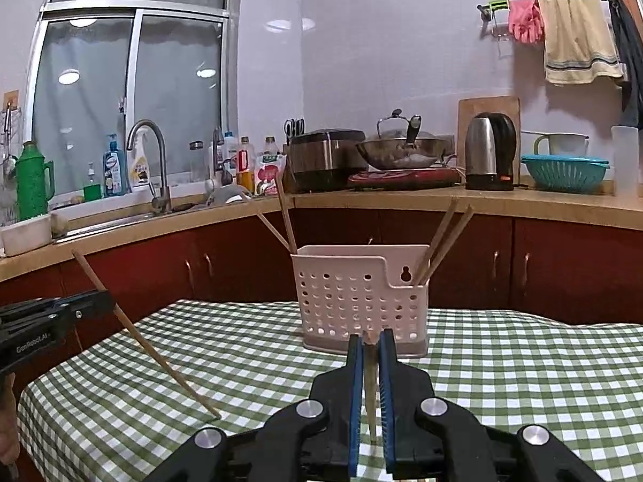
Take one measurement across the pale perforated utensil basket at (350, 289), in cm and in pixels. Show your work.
Real span ~ 17.8 cm
Edge pixels: (298, 300), (427, 300)
Span in pixels = 427 - 298 = 129 px
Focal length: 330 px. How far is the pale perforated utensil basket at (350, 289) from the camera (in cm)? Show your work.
Distance = focal length * real span / span in pixels = 330 * 17.8 / 129 = 45.5 cm
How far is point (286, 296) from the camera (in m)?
1.101
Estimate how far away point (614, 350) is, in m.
0.374
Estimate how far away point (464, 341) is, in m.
0.464
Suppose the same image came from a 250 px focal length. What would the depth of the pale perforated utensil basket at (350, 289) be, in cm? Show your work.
Distance = focal length * real span / span in pixels = 250 * 17.8 / 129 = 34.5 cm
